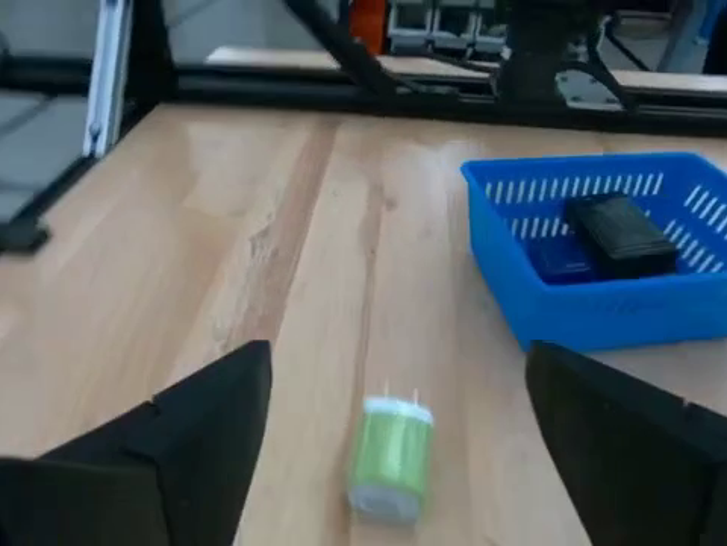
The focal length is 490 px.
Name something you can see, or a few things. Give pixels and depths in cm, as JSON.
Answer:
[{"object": "short green cylinder", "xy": [388, 457], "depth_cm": 17.5}]

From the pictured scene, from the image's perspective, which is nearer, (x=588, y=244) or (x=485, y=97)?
(x=588, y=244)

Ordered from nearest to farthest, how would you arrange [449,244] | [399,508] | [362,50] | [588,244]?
[399,508] < [588,244] < [449,244] < [362,50]

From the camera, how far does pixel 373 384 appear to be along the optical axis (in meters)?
0.234

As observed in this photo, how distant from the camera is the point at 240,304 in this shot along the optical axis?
0.891ft

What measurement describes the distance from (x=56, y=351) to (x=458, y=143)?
0.345 m

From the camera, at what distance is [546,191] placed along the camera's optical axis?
11.90 inches

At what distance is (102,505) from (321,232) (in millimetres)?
285

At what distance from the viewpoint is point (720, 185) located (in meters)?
0.286

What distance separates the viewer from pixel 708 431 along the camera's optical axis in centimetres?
6.6

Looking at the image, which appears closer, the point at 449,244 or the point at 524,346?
the point at 524,346

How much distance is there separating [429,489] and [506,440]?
42mm

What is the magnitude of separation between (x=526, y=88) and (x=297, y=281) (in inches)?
12.08

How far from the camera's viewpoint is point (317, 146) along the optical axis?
0.424 metres

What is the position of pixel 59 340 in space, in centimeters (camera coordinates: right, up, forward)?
(-15.5, -3.4, 24.6)

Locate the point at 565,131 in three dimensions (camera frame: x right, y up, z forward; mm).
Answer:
(189, 132, 464)

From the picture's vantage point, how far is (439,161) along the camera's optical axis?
0.411 metres

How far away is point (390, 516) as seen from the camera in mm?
184
